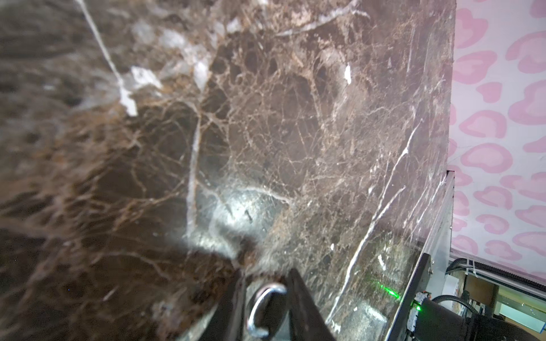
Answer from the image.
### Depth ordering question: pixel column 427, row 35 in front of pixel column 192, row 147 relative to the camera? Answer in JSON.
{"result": false}

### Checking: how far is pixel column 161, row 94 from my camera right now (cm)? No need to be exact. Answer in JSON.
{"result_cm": 7}

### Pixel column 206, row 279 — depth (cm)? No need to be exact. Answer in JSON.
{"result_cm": 9}

